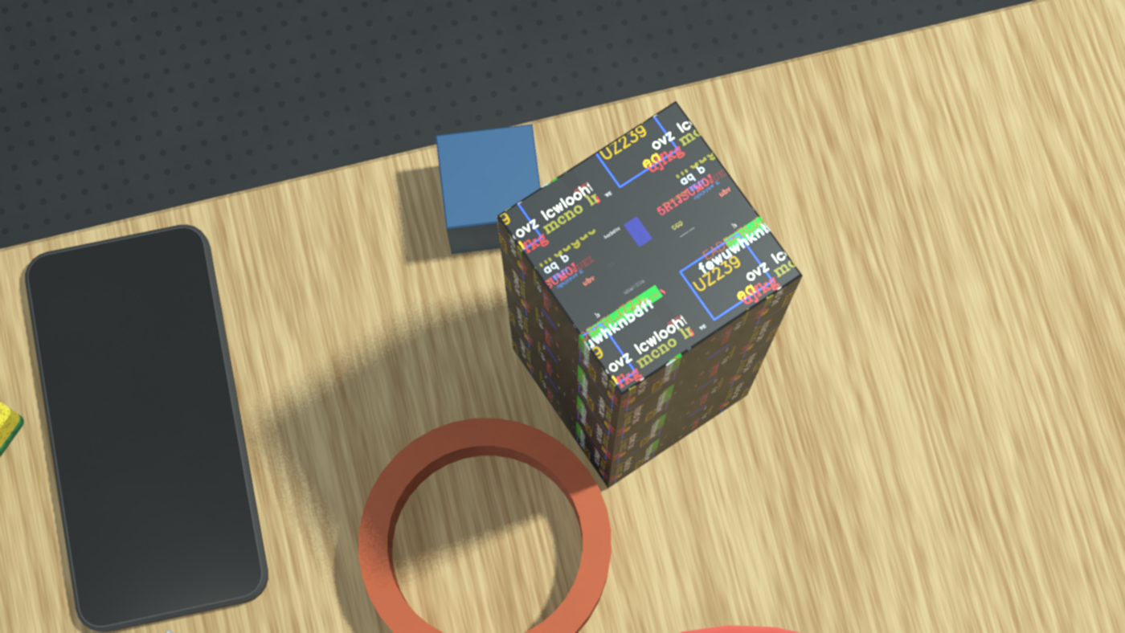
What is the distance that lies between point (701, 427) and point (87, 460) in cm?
24.7

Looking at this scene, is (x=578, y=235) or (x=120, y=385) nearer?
(x=578, y=235)

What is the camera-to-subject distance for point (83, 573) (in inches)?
30.51

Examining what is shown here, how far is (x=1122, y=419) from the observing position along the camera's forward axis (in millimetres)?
797

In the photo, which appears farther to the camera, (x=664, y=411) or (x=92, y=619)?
(x=92, y=619)

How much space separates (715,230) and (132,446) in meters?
0.290

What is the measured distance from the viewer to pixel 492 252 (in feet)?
2.671

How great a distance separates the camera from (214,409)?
790 mm

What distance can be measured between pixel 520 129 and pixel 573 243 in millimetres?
180

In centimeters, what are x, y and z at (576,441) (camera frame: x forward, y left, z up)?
(79.2, -0.6, -5.0)

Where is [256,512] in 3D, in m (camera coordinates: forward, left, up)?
(0.783, 0.122, -0.078)

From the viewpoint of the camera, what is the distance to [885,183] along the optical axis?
2.692 feet

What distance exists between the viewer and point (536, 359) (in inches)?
29.52

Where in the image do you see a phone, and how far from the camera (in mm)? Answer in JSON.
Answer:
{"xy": [145, 429], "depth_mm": 788}

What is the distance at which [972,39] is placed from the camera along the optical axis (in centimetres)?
83.6

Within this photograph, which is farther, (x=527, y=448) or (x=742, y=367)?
(x=527, y=448)

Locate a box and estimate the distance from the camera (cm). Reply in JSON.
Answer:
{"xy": [642, 291], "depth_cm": 61.0}

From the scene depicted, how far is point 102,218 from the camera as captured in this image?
60.87 inches

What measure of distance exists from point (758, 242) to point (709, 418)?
19.0 cm
